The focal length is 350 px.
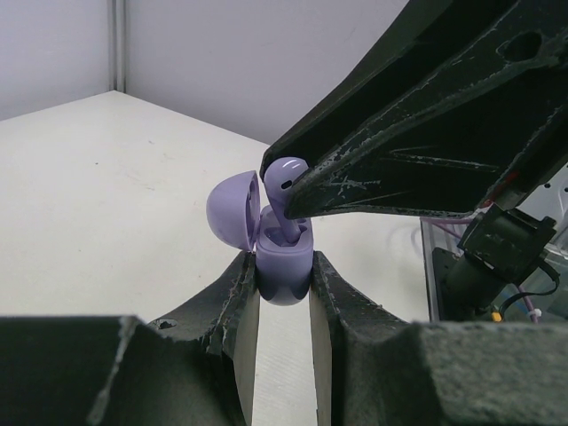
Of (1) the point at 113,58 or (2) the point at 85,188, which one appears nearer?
(2) the point at 85,188

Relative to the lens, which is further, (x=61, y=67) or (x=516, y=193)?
(x=61, y=67)

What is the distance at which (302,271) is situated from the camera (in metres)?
0.119

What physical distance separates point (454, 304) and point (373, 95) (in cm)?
42.0

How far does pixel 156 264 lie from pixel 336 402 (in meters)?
0.358

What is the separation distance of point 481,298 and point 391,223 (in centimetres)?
19.5

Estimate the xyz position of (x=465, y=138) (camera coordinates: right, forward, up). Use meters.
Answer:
(0.059, 0.113, 0.026)

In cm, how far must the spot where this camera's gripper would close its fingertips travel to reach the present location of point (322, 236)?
36.9

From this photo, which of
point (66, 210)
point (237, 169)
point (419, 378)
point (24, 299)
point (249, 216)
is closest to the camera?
point (419, 378)

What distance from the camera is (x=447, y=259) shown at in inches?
20.98

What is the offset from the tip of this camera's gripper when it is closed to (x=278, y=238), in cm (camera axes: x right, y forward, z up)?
(-0.2, -2.8, 1.0)

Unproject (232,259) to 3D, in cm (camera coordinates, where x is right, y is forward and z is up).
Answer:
(-6.3, 42.7, -5.3)

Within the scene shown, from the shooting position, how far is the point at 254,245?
0.123m

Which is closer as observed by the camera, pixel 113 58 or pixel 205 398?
pixel 205 398

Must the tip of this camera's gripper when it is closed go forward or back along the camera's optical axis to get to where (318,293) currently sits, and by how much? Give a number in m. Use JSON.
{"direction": "back", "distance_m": 0.047}

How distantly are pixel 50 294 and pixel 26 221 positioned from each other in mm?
119

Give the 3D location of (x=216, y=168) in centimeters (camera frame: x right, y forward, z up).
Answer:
(-11.7, 59.7, 8.3)

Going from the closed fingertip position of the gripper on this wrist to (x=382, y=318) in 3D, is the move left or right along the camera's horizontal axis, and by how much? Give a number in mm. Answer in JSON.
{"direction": "right", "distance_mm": 22}

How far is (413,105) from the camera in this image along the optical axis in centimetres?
10.3

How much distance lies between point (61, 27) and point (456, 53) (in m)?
0.741

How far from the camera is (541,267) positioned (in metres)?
0.385

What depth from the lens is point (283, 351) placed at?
33.9cm

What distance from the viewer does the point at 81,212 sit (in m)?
0.425

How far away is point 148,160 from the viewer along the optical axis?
56.6cm

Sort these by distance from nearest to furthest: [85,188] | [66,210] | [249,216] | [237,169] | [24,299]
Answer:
[249,216] < [24,299] < [66,210] < [85,188] < [237,169]

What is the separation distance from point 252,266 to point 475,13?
10.5 cm

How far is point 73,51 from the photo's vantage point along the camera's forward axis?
0.654 meters
